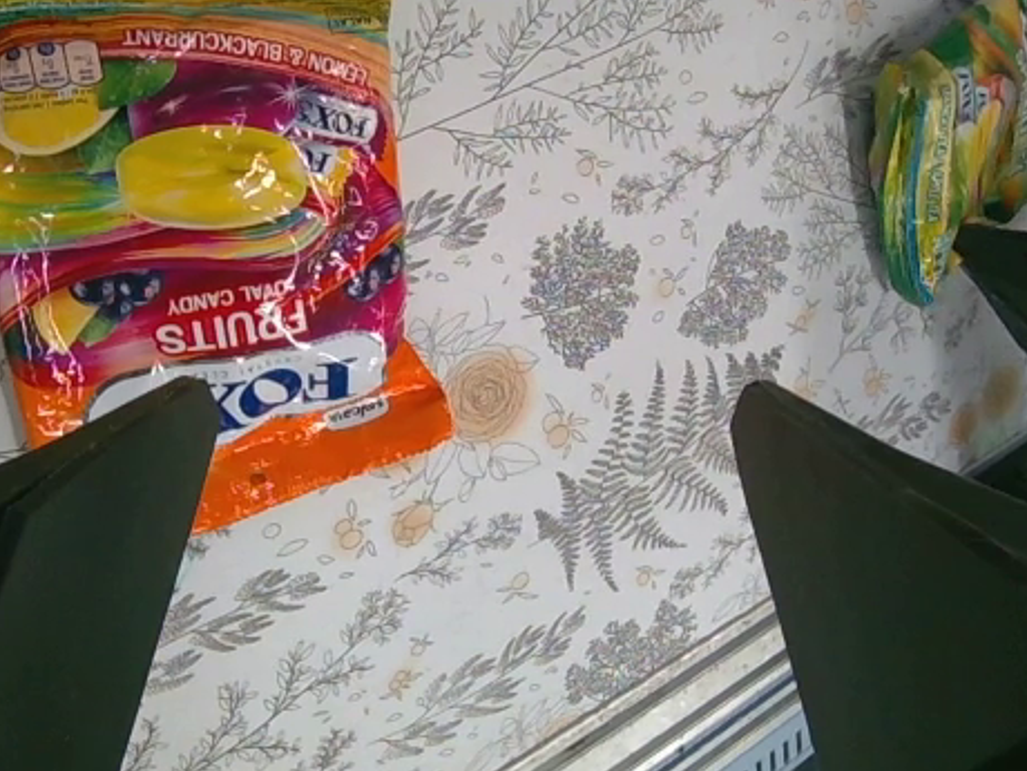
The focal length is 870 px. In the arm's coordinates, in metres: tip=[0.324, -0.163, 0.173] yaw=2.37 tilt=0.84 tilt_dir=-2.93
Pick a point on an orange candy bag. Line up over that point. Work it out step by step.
Orange candy bag: pixel (170, 141)
Where the gripper would land: (243, 268)
Offset right in the picture ≈ -0.018 m
Offset up in the picture ≈ 0.037 m
Picture right, in the arm's axes = (cos(yaw), sin(yaw)) = (cos(2.37), sin(2.37)) = (-0.717, 0.697)
Picture up, in the arm's axes = (-sin(yaw), cos(yaw)) = (-0.697, -0.717)
Move = offset right × picture right + offset up × picture up = -0.018 × (-0.717, 0.697) + 0.037 × (-0.697, -0.717) = (-0.013, -0.039) m
Goal = tip + move = (0.324, -0.163) + (-0.013, -0.039) = (0.311, -0.202) m
Length of the move = √((-0.013)² + (-0.039)²) = 0.041 m
Lined up to begin with (within 0.02 m)? 0.041 ≥ 0.02, so no
